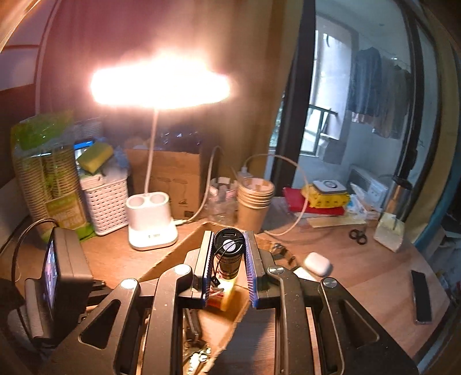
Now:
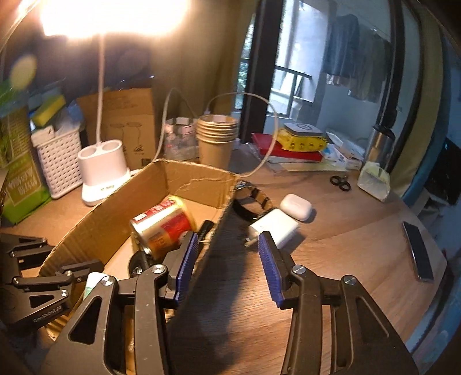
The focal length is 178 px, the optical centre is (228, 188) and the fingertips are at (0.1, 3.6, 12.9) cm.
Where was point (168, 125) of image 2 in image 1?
[213, 188]
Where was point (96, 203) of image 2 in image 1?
[144, 250]
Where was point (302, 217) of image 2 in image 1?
[321, 272]
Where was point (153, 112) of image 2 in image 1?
[199, 173]
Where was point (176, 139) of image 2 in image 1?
[219, 200]
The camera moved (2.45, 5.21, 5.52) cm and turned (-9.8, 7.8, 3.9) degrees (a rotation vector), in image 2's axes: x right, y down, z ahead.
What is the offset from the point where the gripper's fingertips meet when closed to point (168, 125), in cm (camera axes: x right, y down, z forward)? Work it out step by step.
In image 1: (213, 188)
Lens distortion: too large to triangulate
Depth ≈ 27.6 cm
Right of the camera ≈ -10.0 cm
Down from the camera ≈ -10.7 cm
Offset = (right, down, depth) - fingertips = (-10.0, -10.7, 27.6) - (0.1, 3.6, 12.9) = (-10.1, -14.3, 14.7) cm
Would the fingertips close on that exact spot? no
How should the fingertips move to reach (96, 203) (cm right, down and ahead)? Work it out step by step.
In image 1: (144, 250)
Lens distortion: too large to triangulate
Depth ≈ 23.8 cm
Right of the camera ≈ -21.9 cm
Down from the camera ≈ 2.5 cm
Offset = (right, down, depth) - fingertips = (-21.9, 2.5, 23.8) - (0.1, 3.6, 12.9) = (-22.0, -1.1, 10.9) cm
Would the fingertips close on that exact spot? no
